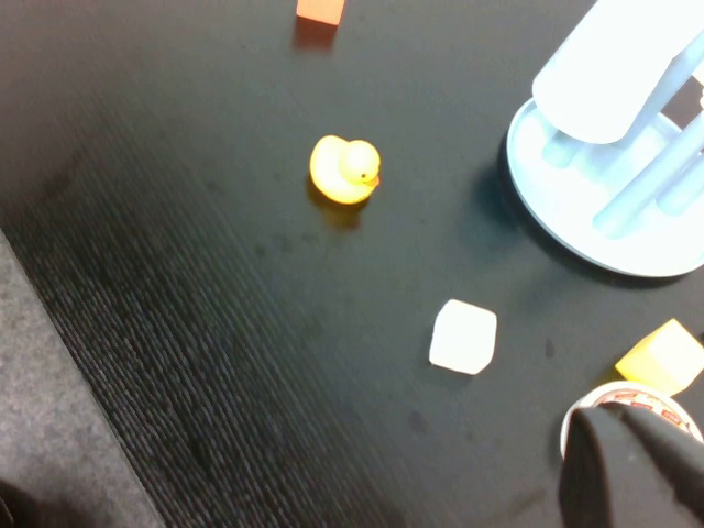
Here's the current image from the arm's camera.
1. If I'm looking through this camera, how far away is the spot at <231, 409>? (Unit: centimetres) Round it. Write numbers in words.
thirty-eight centimetres
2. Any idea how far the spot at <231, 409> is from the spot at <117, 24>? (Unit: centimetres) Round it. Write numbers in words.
thirty-one centimetres
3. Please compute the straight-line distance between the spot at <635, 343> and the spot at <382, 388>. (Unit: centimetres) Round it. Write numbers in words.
nineteen centimetres
